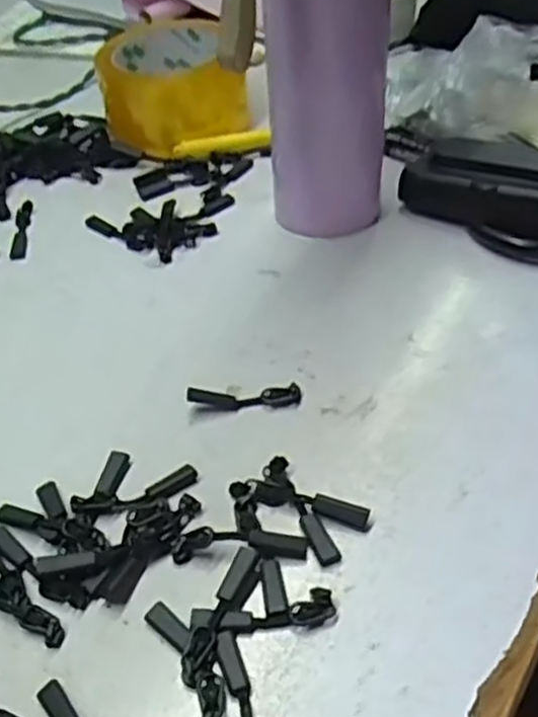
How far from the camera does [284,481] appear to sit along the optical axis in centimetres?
32.2

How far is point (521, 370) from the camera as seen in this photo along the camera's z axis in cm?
36.7

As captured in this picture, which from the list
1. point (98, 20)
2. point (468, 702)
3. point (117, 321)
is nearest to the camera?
point (468, 702)

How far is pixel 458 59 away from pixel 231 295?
0.727ft

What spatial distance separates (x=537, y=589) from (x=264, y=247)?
25.8 centimetres

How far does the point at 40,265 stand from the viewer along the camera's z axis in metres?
0.466

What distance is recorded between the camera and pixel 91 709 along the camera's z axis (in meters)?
0.253

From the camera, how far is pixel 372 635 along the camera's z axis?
0.882 ft

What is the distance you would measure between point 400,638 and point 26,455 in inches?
7.43

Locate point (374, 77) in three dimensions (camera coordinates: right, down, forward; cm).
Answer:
(5.6, -14.8, 43.2)

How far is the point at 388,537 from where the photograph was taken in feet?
0.993

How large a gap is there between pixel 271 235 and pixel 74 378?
0.157m

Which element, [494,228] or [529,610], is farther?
[494,228]

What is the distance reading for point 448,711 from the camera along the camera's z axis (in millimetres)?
246

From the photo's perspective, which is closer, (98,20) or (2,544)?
(2,544)

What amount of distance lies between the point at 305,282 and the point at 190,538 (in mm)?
187

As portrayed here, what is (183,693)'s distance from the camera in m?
0.254

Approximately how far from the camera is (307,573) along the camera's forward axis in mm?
291

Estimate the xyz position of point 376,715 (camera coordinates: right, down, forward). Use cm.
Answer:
(3.7, 12.3, 24.7)

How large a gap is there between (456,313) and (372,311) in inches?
1.70

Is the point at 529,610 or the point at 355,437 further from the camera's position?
the point at 355,437

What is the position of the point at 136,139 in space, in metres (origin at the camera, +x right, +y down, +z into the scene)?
(-0.092, -0.148, 0.540)

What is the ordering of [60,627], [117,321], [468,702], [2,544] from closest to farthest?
[468,702] < [60,627] < [2,544] < [117,321]
